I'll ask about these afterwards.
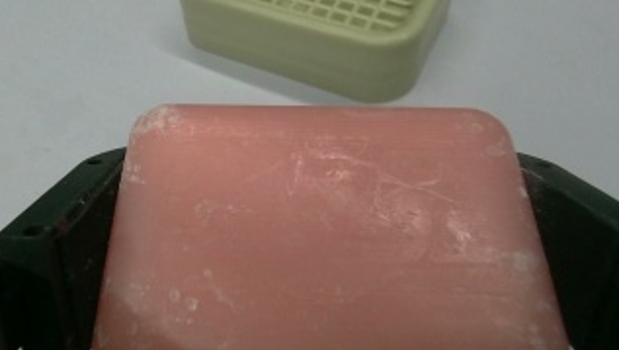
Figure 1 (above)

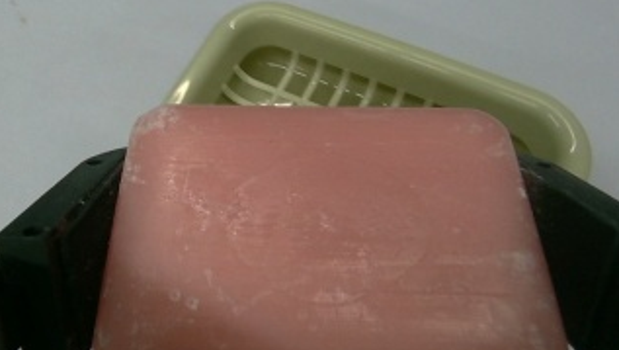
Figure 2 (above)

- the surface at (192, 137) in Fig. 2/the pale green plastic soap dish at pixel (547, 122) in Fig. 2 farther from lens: The pale green plastic soap dish at pixel (547, 122) in Fig. 2.
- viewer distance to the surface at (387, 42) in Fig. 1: 7 inches.
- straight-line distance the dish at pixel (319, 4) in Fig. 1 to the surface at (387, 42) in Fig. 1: 2 inches.
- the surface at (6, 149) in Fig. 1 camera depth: 7 inches.
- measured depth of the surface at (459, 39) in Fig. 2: 7 inches.
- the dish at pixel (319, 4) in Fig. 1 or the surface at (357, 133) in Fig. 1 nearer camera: The surface at (357, 133) in Fig. 1.
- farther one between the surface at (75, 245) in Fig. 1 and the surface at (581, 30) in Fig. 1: The surface at (581, 30) in Fig. 1.
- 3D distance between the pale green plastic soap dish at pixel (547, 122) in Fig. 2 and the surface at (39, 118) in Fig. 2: 7 inches.
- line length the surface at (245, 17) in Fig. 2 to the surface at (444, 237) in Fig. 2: 4 inches.
